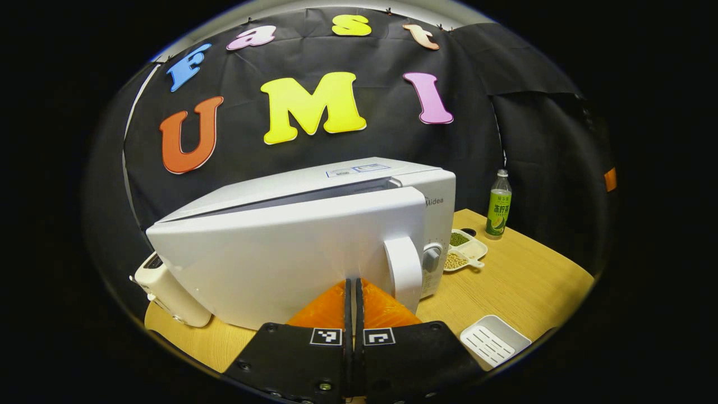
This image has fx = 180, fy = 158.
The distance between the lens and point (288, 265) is 11.9 cm.
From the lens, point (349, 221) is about 11.7 cm away.
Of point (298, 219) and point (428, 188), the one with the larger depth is point (428, 188).
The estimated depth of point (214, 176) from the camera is 43.9 cm.
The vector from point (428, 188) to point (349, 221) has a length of 9.0 cm.
